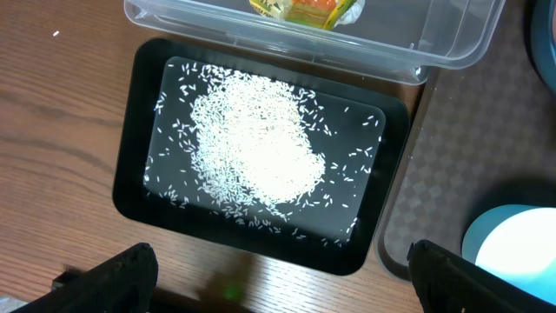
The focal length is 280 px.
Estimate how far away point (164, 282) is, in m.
0.347
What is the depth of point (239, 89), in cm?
30.4
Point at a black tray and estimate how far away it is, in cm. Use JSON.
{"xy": [339, 260], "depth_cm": 31.1}
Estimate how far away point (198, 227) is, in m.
0.319
